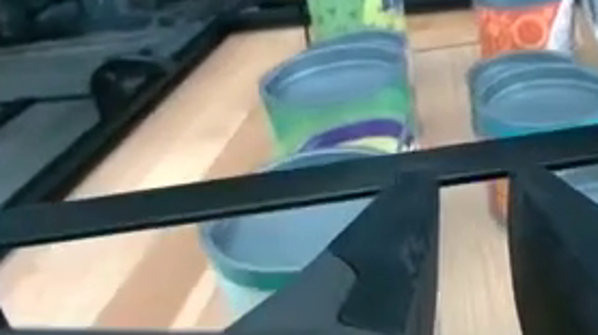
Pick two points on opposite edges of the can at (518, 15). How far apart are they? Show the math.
Physical size ≈ 5.8 cm
Edge pixels: (478, 18), (573, 13)
Size in the image = sqrt((573 - 478)^2 + (18 - 13)^2) = 95 px
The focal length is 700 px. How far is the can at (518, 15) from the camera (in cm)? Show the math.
Distance from the camera = focal length * physical size / size in the image = 700 * 5.8 / 95 = 42.7 cm
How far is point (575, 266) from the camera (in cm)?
7.3
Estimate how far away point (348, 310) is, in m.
0.062
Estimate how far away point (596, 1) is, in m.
0.459
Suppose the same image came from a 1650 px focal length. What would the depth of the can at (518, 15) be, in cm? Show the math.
Distance from the camera = focal length * physical size / size in the image = 1650 * 5.8 / 95 = 100.7 cm
